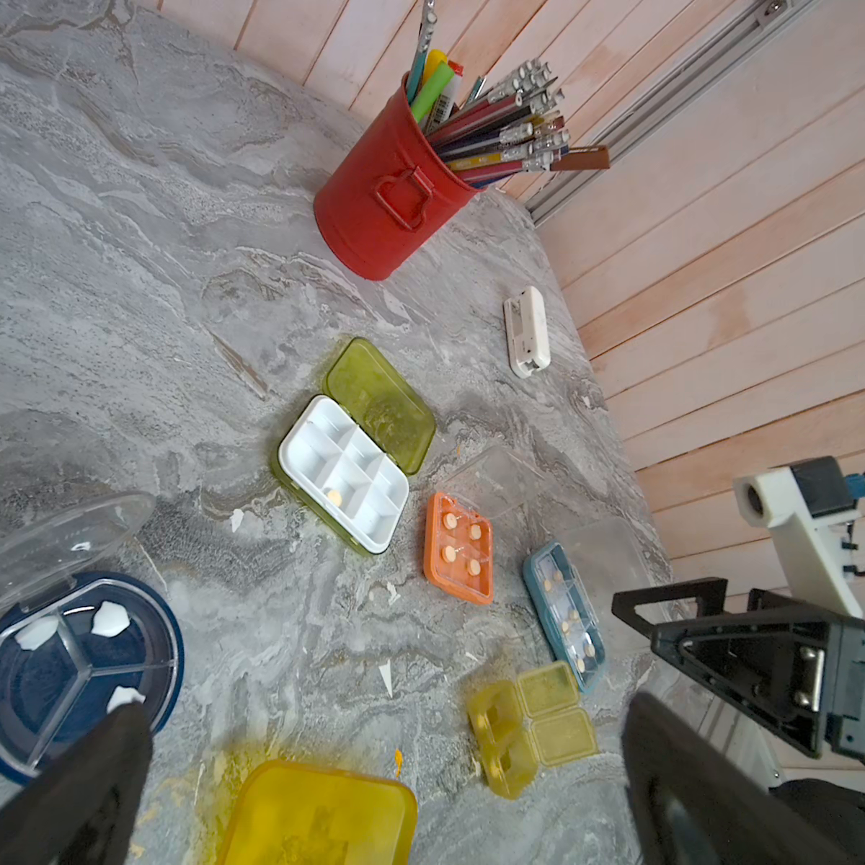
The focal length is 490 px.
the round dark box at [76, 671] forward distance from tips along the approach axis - 7.0 cm
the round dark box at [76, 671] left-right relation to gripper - left
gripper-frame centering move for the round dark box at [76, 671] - left by 12.1 cm and down by 7.3 cm
